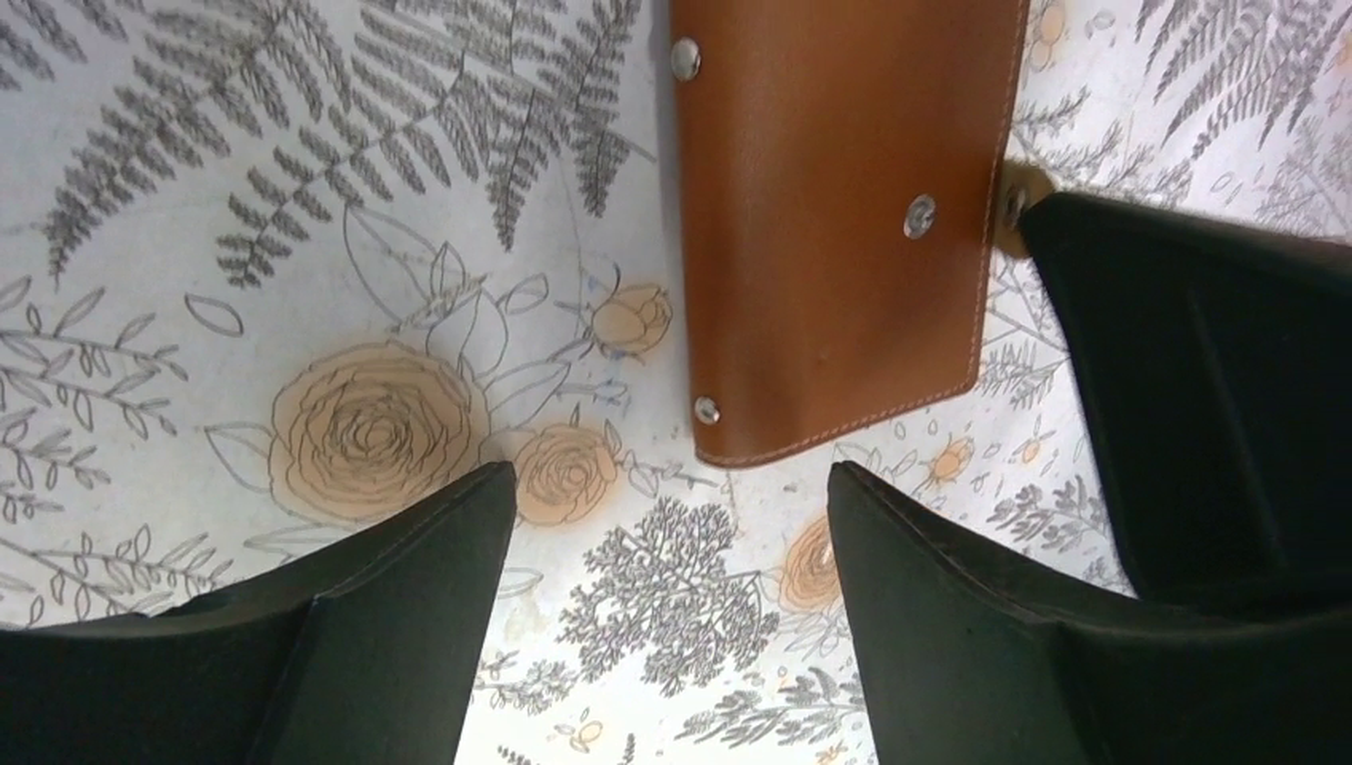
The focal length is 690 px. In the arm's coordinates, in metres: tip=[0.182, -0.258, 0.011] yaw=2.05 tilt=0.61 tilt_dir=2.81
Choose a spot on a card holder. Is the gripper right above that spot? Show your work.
Card holder: at (847, 96)
Where the gripper would land: (634, 436)
Gap right in the picture ≈ 0.039 m
Gap up in the picture ≈ 0.075 m
Picture right, in the arm's axes = (cos(yaw), sin(yaw)) = (cos(2.05), sin(2.05)) = (-0.461, 0.887)
Picture up, in the arm's axes = (-sin(yaw), cos(yaw)) = (-0.887, -0.461)
Move = gap right · picture right + gap up · picture up = 0.039 · (-0.461, 0.887) + 0.075 · (-0.887, -0.461) = (-0.085, 0.000) m
Target = tip + move = (0.182, -0.258) + (-0.085, 0.000) = (0.097, -0.258) m
Length of the move = √((-0.085)² + 0.000²) = 0.085 m
Lined up (within 0.02 m)? 0.085 ≥ 0.02, so no
